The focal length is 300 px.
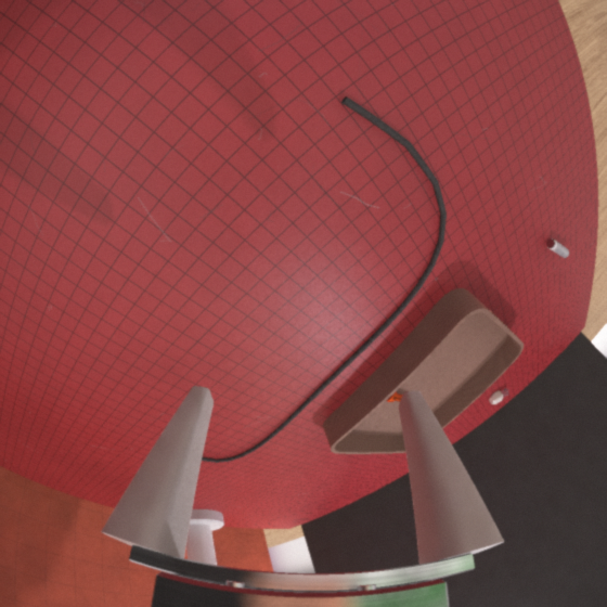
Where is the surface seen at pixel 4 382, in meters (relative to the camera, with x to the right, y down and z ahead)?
(-0.245, 0.064, 0.156)

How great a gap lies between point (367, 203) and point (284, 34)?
99 mm

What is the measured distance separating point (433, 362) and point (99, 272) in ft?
0.904

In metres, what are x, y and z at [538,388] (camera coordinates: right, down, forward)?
(0.463, 0.168, 0.455)

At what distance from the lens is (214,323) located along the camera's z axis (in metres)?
0.178

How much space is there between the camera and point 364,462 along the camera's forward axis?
38.6cm

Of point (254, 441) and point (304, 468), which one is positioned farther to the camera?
point (304, 468)

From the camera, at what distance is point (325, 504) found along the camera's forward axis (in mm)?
489

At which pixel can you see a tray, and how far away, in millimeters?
(436, 379), 288 millimeters

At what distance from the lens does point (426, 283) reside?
0.205 meters

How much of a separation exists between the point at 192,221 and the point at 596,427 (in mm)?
672

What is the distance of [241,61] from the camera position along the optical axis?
3.92 inches

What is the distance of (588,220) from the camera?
8.70 inches

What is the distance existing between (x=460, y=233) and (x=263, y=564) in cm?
78.7

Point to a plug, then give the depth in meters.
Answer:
(499,396), 0.373 meters

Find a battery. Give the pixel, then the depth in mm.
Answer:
(557, 247), 212 mm

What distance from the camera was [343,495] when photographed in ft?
1.565

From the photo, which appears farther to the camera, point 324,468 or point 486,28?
point 324,468

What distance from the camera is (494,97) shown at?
13.0 cm

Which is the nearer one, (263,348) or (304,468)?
(263,348)
